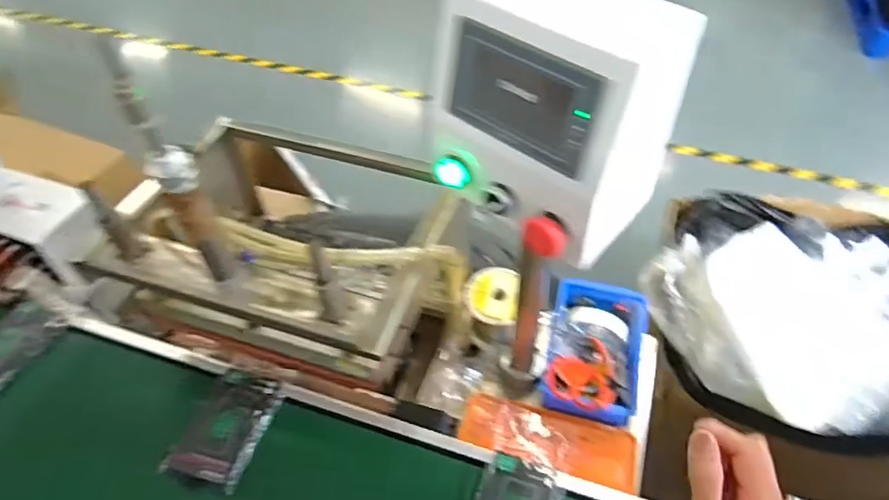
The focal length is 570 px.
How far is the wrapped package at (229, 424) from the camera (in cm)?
71.8
